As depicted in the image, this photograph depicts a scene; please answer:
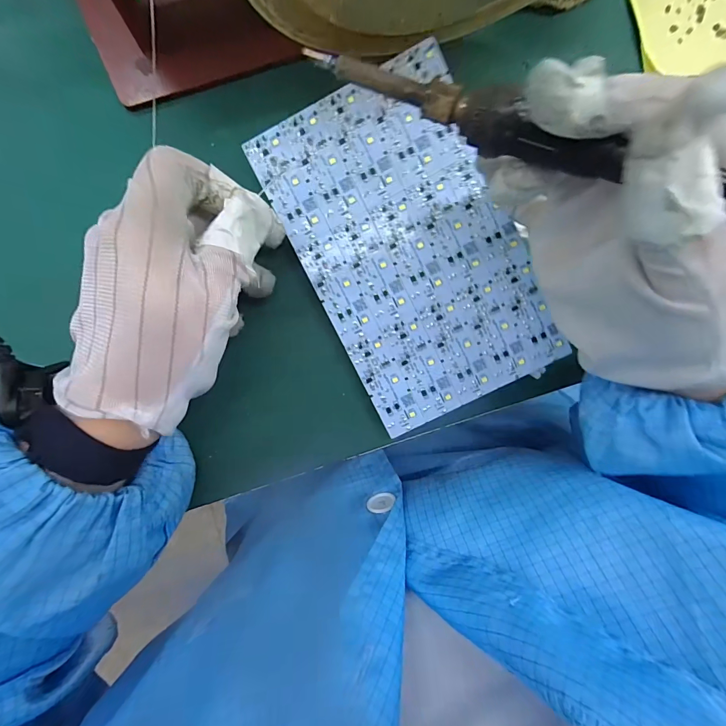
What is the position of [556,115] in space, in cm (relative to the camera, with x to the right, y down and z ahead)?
(5.6, -7.2, 10.6)

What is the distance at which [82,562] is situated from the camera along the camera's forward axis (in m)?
0.153

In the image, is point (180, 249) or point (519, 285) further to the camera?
point (519, 285)

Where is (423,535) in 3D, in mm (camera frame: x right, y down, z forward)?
(35, 101, 216)

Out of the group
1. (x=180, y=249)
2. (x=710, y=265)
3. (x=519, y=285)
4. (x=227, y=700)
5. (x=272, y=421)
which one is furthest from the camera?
(x=272, y=421)

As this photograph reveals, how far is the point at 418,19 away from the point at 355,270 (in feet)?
0.501

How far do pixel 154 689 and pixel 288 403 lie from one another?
0.155 meters

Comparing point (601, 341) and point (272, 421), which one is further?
point (272, 421)

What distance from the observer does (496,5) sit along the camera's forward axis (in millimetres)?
219

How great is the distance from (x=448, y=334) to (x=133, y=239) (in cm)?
16.2

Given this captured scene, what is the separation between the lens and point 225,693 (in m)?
0.166

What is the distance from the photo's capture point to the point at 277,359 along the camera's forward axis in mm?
233

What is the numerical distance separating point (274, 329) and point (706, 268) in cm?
20.0

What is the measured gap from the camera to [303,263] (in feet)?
0.704

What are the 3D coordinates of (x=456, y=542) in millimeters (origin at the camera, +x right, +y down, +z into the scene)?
(52, 101, 207)

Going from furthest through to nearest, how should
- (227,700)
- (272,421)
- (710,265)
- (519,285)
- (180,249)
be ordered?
(272,421) → (519,285) → (227,700) → (180,249) → (710,265)

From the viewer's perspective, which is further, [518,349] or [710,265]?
[518,349]

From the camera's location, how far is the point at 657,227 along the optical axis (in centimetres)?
11.2

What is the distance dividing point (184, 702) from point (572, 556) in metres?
0.193

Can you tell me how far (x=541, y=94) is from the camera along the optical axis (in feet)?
0.339

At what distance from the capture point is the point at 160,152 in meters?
0.148

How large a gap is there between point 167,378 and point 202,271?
45 mm

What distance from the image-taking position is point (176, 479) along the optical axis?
0.655 feet
